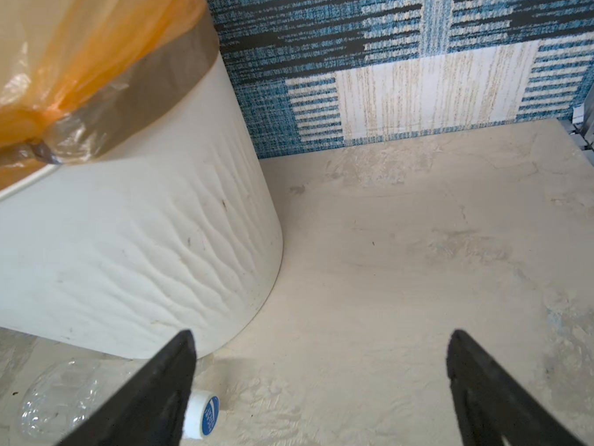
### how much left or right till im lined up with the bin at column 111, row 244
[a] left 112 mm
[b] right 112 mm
a

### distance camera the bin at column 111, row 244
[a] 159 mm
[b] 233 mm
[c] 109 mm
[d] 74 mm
a

